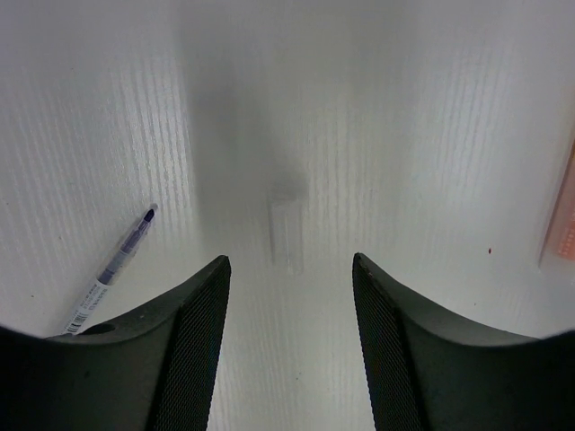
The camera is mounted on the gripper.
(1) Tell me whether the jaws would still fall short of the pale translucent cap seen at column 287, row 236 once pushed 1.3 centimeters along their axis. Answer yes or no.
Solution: Yes
